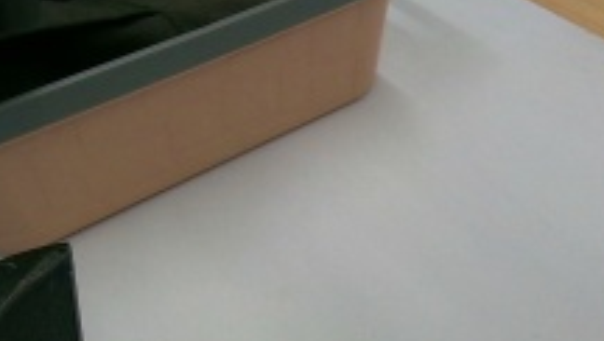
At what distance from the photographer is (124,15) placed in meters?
0.267

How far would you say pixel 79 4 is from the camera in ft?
0.885

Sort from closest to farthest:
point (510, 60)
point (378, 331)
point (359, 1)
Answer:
1. point (378, 331)
2. point (359, 1)
3. point (510, 60)

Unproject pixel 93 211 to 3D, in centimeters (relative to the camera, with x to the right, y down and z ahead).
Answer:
(-10.1, 2.0, 29.3)

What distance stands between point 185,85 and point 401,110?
140mm

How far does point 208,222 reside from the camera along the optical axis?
30.3 cm

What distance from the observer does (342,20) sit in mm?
316

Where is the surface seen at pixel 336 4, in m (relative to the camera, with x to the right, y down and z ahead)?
(0.017, -0.080, 0.303)

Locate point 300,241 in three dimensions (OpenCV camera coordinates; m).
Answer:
(-0.001, 0.035, 0.292)

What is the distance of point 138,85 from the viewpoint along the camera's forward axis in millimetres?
258

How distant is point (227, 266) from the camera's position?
282mm

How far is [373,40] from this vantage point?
342mm

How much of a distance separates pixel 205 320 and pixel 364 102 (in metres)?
0.173

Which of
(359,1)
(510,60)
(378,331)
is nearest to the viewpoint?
(378,331)

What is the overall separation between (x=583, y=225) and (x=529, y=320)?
0.067m

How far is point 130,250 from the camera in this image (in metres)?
0.290

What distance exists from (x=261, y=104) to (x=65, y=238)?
0.393 ft

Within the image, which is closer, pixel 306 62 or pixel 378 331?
pixel 378 331

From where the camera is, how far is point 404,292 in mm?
269

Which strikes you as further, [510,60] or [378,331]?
[510,60]

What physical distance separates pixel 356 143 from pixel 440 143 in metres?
0.047

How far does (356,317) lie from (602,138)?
0.609ft

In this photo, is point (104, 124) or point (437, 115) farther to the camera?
point (437, 115)
